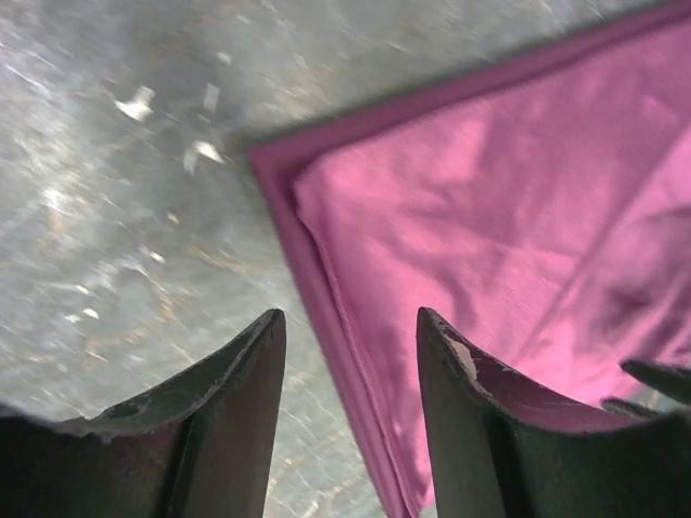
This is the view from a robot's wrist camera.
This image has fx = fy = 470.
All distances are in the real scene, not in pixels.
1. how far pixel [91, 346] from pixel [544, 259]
Approximately 0.207 m.
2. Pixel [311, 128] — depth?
0.166 m, roughly.
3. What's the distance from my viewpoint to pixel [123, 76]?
Depth: 0.140 m.
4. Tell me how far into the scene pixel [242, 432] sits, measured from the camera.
Pixel [242, 432] sits about 0.088 m away.
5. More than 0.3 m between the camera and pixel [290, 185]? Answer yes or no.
No
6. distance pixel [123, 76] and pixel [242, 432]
0.112 m or so.
